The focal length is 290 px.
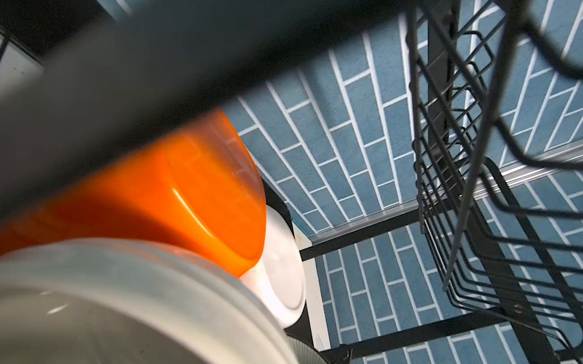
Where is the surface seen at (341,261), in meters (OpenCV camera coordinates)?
(0.119, 0.179, 0.670)

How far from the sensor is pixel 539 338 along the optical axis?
7.62 inches

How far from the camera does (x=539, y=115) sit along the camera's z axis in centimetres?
49.4

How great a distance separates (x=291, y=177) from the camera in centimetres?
51.9

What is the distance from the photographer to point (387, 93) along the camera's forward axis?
0.41 m

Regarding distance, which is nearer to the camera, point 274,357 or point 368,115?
point 274,357

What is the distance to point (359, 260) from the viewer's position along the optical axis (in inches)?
25.69

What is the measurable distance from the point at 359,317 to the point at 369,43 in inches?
19.08

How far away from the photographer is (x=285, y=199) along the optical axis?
56.8 cm

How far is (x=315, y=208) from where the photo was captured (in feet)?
2.00

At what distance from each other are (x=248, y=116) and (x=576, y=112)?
55.4 cm

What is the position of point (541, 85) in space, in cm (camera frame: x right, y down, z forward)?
(37.5, -13.2, 44.7)

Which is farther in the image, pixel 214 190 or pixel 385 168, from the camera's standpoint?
pixel 385 168

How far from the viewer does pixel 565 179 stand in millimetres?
571

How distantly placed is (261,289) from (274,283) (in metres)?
0.02

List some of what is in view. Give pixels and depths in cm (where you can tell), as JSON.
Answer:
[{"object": "cream bowl", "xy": [101, 350]}, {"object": "orange bowl", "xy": [192, 199], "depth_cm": 11.9}]

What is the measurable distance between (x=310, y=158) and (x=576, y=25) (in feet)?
1.25
